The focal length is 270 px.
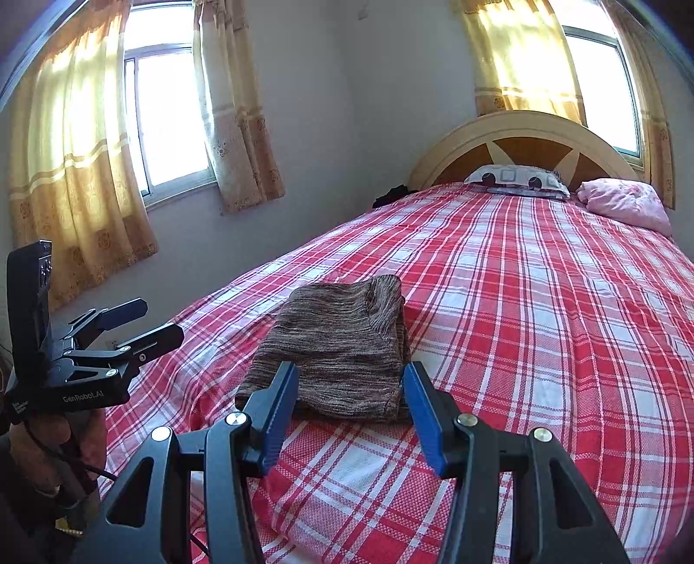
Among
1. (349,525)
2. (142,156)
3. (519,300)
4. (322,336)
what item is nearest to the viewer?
(349,525)

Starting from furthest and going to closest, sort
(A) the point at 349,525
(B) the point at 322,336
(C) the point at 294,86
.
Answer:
(C) the point at 294,86, (B) the point at 322,336, (A) the point at 349,525

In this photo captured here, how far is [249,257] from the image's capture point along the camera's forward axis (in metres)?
1.588

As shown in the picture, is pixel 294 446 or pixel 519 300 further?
pixel 519 300

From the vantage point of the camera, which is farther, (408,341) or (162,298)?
(162,298)

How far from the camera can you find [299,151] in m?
1.688

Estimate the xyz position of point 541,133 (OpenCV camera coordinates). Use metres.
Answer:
(1.222, -1.048, 1.127)

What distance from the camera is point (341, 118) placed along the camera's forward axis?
1910 millimetres

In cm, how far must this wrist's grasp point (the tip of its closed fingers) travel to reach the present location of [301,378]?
15.9

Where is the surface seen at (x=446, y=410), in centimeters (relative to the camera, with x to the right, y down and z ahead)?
(3.4, 4.1, 8.5)

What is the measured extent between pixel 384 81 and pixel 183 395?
7.816 ft

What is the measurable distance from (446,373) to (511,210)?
919mm

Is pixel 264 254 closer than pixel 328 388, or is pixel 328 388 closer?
pixel 328 388

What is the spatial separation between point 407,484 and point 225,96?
178.5 centimetres

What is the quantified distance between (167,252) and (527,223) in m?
1.658

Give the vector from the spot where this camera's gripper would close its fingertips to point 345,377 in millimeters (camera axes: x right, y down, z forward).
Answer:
(-7, 47, 139)

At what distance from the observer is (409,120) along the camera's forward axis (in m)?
1.722

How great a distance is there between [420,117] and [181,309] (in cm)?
212.0

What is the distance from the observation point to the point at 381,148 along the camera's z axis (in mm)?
1988

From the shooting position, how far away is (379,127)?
1.897 m

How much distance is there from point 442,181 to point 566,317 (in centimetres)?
170.8

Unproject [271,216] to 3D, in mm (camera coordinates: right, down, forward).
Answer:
(-518, -529, 1646)

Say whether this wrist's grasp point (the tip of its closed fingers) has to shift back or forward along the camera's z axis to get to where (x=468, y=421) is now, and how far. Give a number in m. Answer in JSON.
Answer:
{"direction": "back", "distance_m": 0.053}

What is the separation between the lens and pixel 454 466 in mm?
64

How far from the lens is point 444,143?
63.15 inches

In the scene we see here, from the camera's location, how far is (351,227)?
2.966 feet

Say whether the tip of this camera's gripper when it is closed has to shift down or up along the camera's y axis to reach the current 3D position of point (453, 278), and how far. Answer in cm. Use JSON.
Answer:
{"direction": "up", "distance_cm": 7.3}
